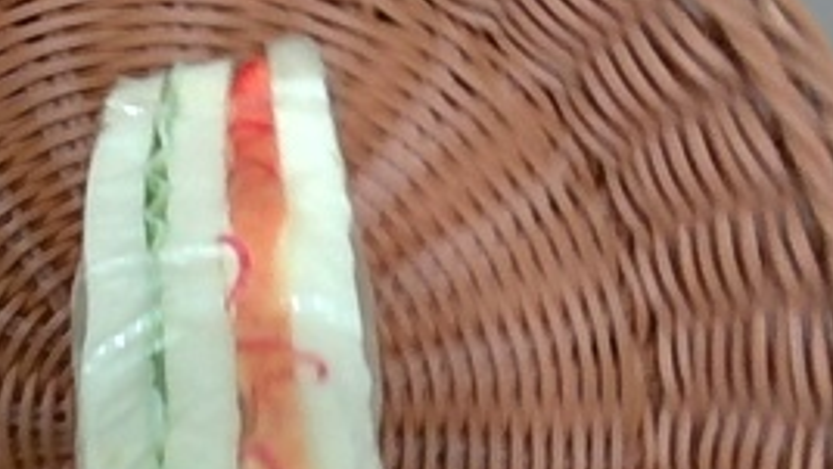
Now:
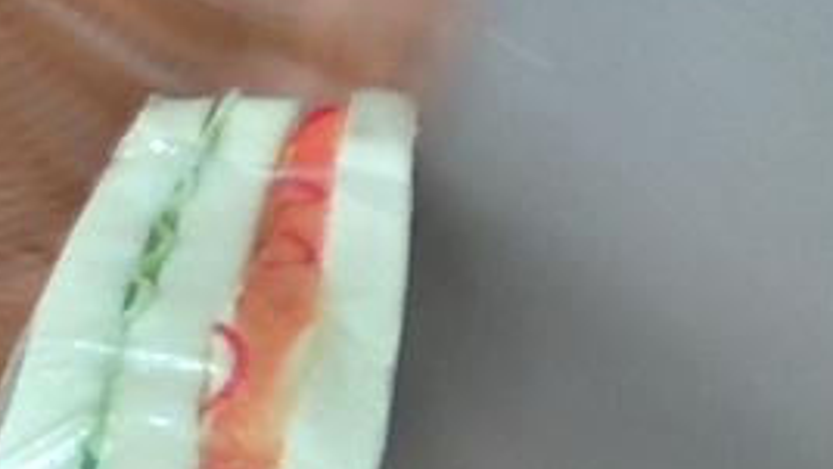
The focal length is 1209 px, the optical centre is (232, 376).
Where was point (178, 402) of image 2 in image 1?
moved
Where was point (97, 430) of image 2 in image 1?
moved
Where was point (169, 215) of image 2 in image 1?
moved
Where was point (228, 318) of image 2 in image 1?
moved
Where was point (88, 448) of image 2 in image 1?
moved
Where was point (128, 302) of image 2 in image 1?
moved
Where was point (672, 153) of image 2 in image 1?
out of view
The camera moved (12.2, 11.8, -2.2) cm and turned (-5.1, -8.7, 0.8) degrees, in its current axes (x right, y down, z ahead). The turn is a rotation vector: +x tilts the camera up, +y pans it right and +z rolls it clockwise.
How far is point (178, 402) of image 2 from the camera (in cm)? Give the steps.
In image 1: it moved, so can't triangulate
Depth ~ 14.4 cm
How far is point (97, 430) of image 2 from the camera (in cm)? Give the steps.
In image 1: it moved, so can't triangulate
Depth ~ 14.2 cm
